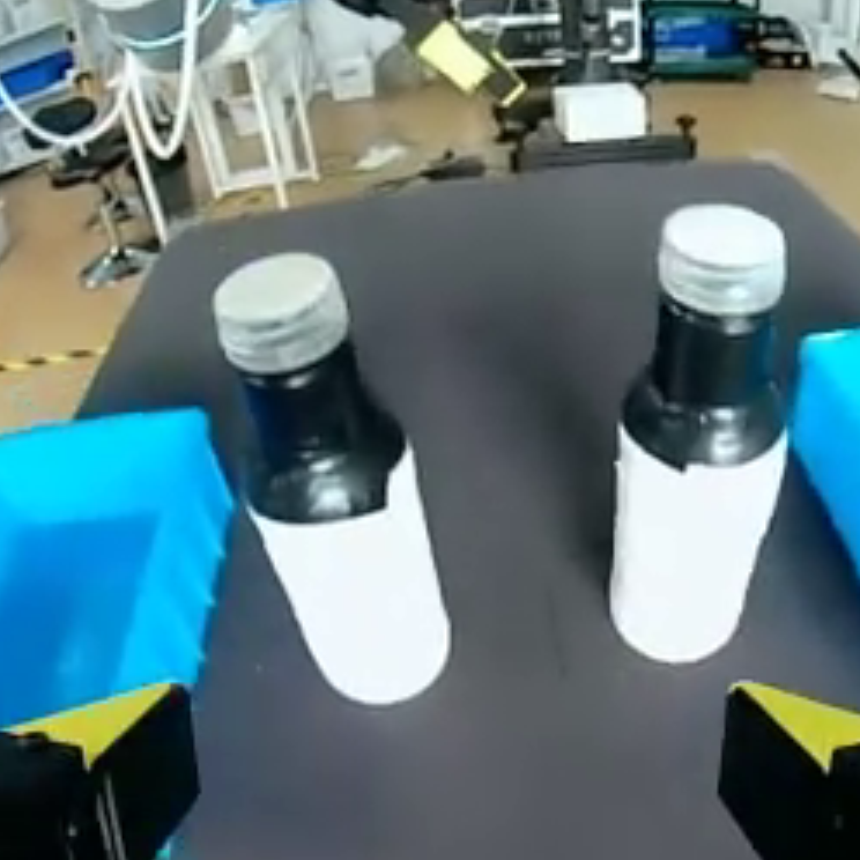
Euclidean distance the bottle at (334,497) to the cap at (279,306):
0.066 m.
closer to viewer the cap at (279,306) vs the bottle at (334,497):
The cap.
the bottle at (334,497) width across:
0.059 m.
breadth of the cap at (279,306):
0.038 m.
